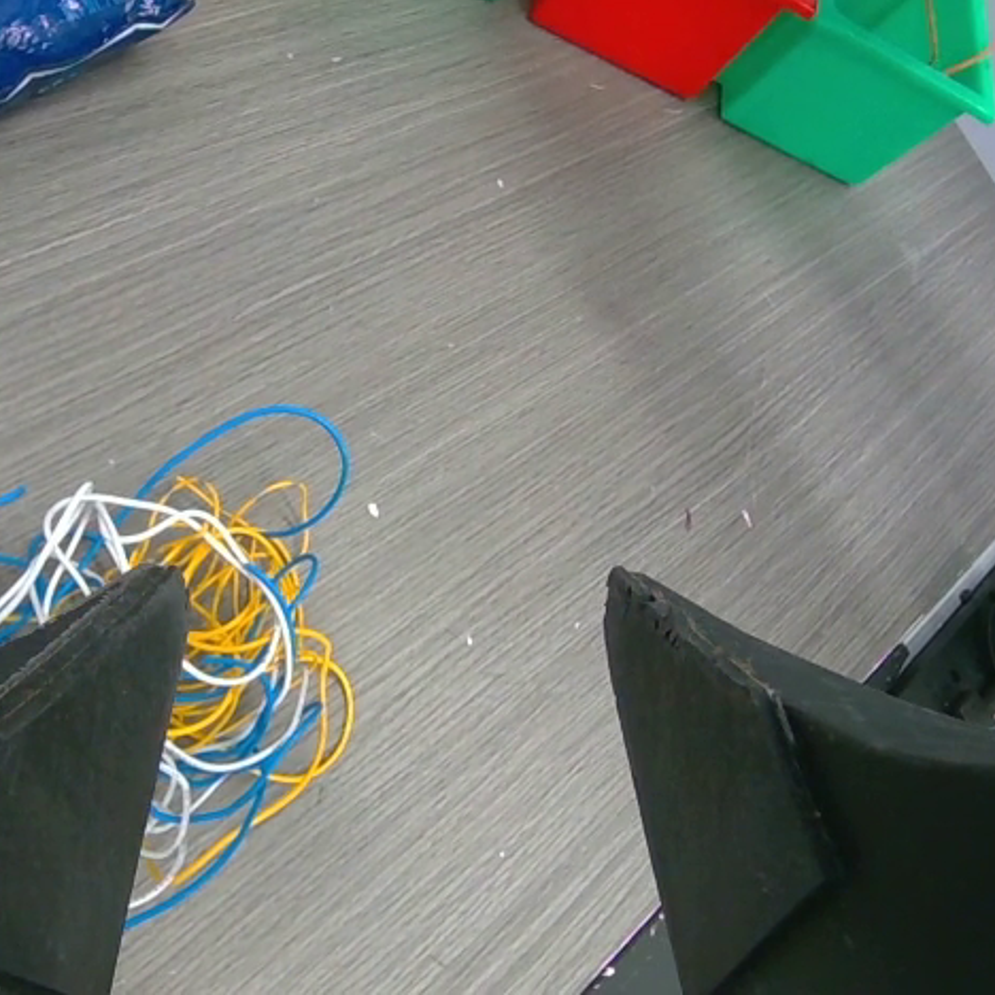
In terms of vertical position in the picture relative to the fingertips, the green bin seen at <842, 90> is further up.
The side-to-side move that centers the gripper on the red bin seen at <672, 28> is 13.5 cm right.
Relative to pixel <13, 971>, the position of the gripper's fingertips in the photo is higher.
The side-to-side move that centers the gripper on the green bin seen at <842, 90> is 22.7 cm right.
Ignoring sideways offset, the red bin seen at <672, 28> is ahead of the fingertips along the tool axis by 35.3 cm.
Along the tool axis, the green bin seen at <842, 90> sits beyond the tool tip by 34.5 cm.
